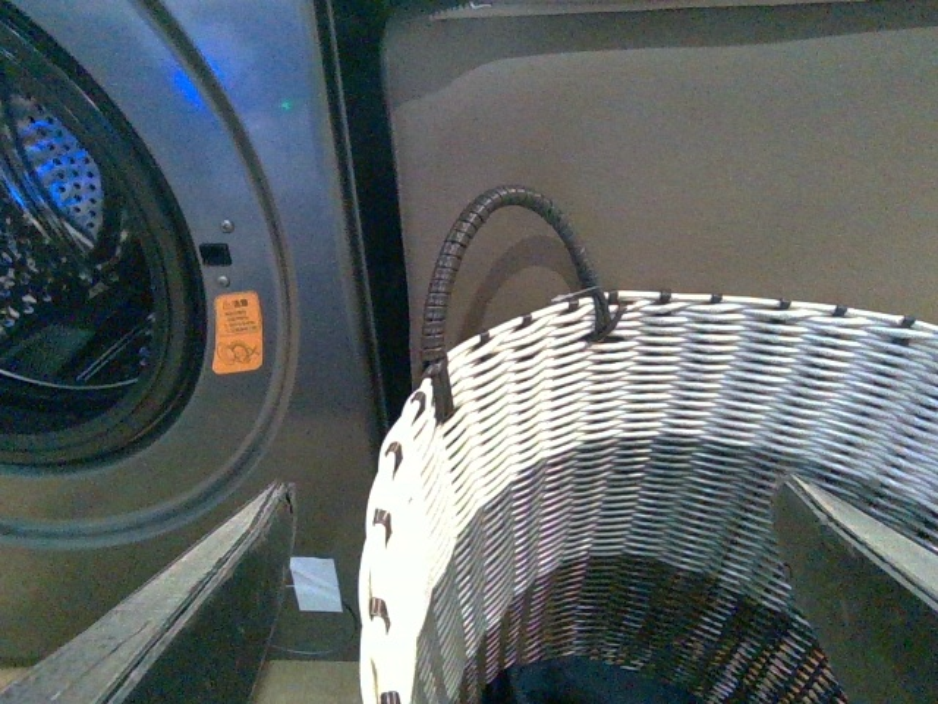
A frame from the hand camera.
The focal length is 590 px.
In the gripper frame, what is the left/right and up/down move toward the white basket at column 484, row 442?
right: 0.1 centimetres, down: 16.5 centimetres
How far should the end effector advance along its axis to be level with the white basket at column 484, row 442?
22.3 centimetres
